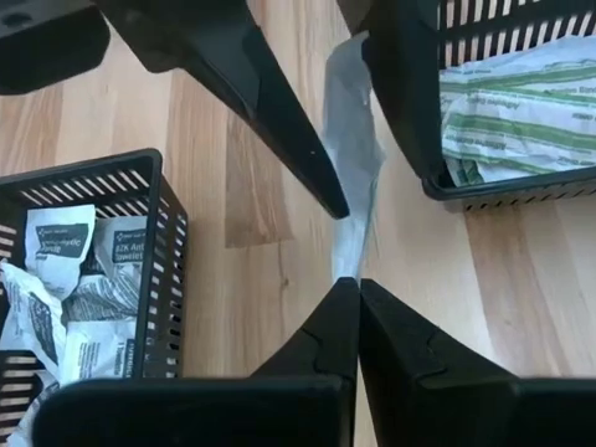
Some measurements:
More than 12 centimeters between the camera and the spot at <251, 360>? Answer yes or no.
yes
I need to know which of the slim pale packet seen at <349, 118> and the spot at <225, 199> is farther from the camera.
spot at <225, 199>
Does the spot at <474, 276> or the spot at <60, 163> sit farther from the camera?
spot at <60, 163>
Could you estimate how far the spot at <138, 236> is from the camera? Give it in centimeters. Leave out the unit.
23.5
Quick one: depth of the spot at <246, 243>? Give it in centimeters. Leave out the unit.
23.0
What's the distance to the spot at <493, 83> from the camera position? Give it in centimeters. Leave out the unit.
19.9
